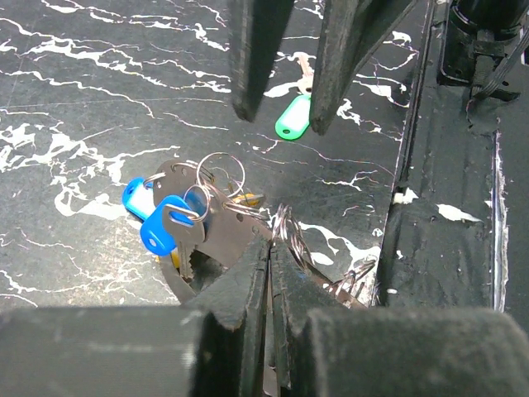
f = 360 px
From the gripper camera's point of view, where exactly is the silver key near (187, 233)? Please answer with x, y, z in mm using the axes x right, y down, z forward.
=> (-44, 16, 182)
